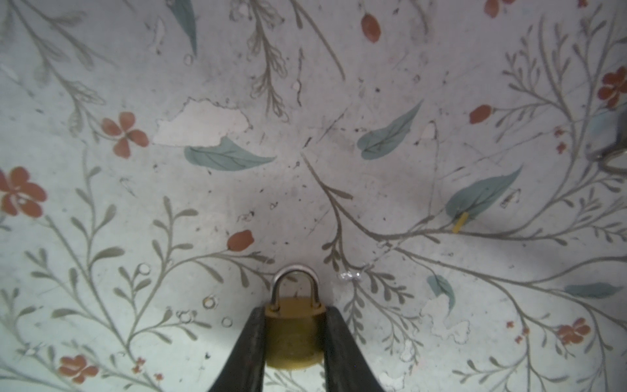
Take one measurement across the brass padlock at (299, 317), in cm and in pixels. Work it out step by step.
Physical size ~ 2.4 cm
Edges: (265, 317), (325, 317)
Apparent size = 325 - 265 = 60 px
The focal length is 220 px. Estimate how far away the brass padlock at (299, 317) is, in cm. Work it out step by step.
Distance from the camera = focal length * physical size / apparent size = 220 * 2.4 / 60 = 8.8 cm
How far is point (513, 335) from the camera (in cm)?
10.5
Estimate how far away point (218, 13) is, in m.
0.071
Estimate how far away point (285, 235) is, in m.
0.089
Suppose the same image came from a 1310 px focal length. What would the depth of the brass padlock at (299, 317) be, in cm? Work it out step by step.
Distance from the camera = focal length * physical size / apparent size = 1310 * 2.4 / 60 = 52.4 cm
